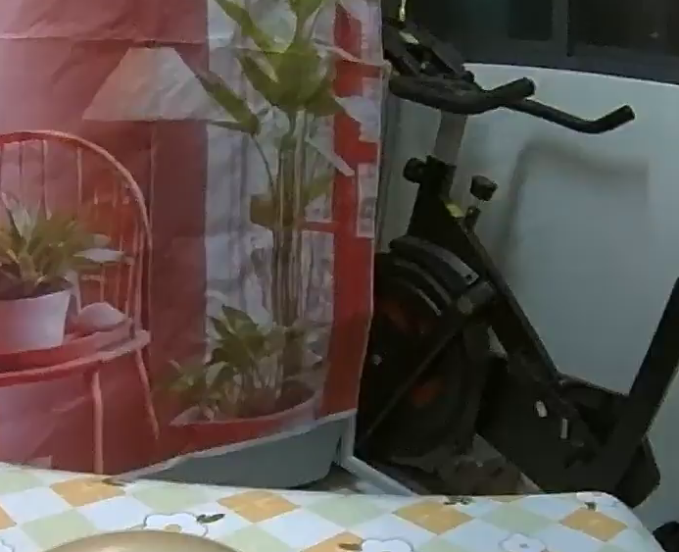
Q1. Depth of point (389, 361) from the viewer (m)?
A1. 1.60

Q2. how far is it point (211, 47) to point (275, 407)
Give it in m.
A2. 0.69

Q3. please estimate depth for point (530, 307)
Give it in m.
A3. 1.68

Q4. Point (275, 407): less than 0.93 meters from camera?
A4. No.

